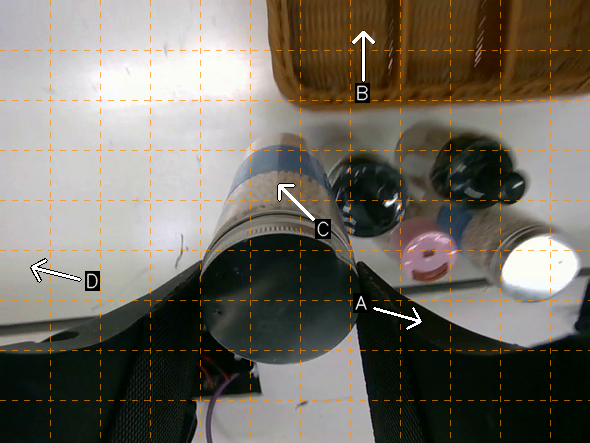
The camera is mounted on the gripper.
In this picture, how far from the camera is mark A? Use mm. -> 84 millimeters
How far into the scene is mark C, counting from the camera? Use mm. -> 147 millimeters
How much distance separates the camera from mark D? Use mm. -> 392 millimeters
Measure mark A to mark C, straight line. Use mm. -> 81 millimeters
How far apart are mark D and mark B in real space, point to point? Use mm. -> 417 millimeters
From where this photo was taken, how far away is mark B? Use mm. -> 323 millimeters
